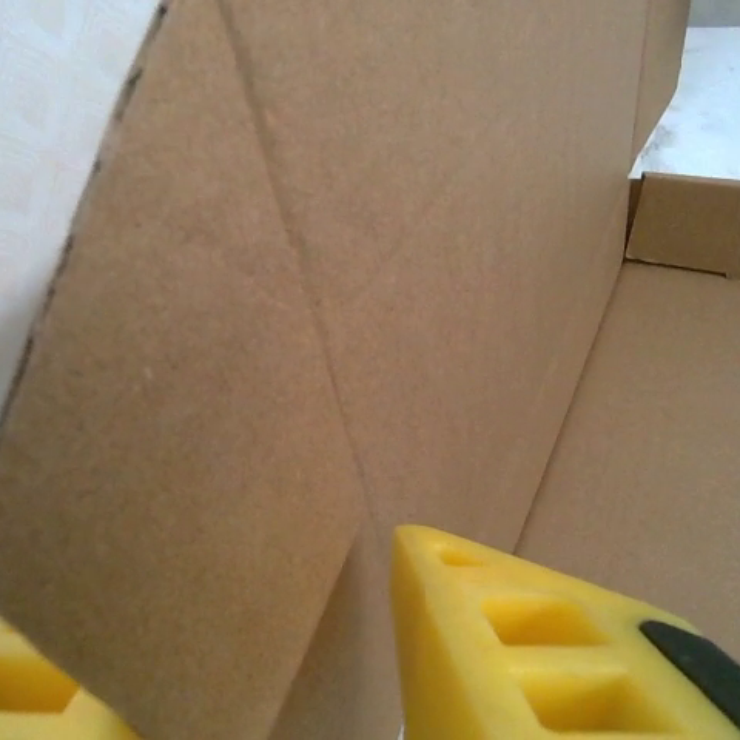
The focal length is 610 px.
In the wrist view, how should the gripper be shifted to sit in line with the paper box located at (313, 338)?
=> 0.001 meters to the right, 0.040 meters up
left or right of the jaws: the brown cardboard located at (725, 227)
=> right
